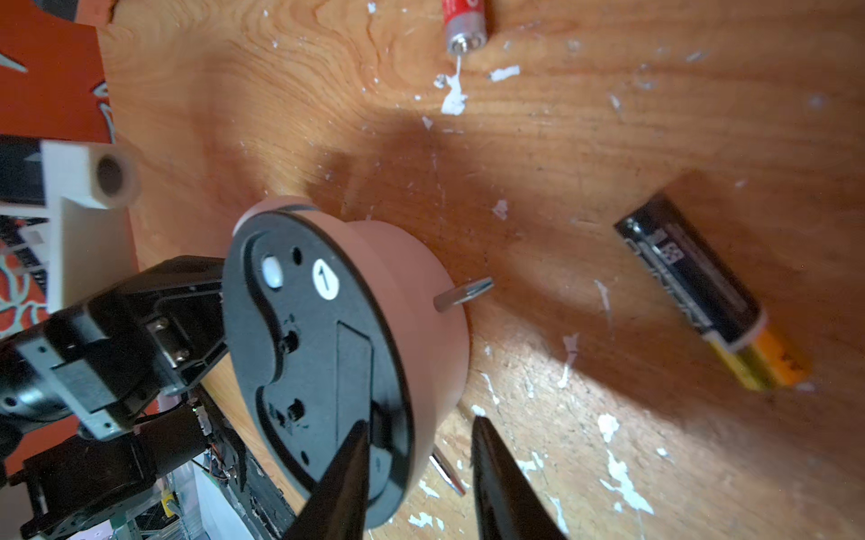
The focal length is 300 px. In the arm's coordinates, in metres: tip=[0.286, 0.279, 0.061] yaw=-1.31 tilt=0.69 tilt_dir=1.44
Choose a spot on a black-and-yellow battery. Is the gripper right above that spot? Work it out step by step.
Black-and-yellow battery: at (719, 306)
Going straight down, the gripper lands at: (425, 436)
Gap right in the picture ~ 0.064 m
Gap up in the picture ~ 0.045 m
Picture right, in the arm's axes = (cos(yaw), sin(yaw)) = (cos(-1.31), sin(-1.31)) = (0.258, -0.966)
Picture up, in the arm's axes = (-sin(yaw), cos(yaw)) = (0.966, 0.258)
Move = gap right * picture right + gap up * picture up = 0.064 * (0.258, -0.966) + 0.045 * (0.966, 0.258) = (0.060, -0.050) m
Goal = tip + move = (0.286, 0.279) + (0.060, -0.050) = (0.346, 0.229) m
Distance to move = sqrt(0.060**2 + (-0.050)**2) = 0.078 m
Lined up (within 0.02 m)? 0.078 >= 0.02, so no
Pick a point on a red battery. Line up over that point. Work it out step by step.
Red battery: at (461, 34)
Going straight down, the gripper lands at: (425, 436)
Gap right in the picture ~ -0.009 m (measured in the arm's xy plane; from this camera angle, the point appears right of the landing spot)
Gap up in the picture ~ 0.116 m
Picture right, in the arm's axes = (cos(yaw), sin(yaw)) = (cos(-1.31), sin(-1.31)) = (0.258, -0.966)
Picture up, in the arm's axes = (-sin(yaw), cos(yaw)) = (0.966, 0.258)
Move = gap right * picture right + gap up * picture up = -0.009 * (0.258, -0.966) + 0.116 * (0.966, 0.258) = (0.110, 0.039) m
Goal = tip + move = (0.286, 0.279) + (0.110, 0.039) = (0.396, 0.318) m
Distance to move = sqrt(0.110**2 + 0.039**2) = 0.117 m
Already lined up (within 0.02 m)? 0.117 >= 0.02, so no
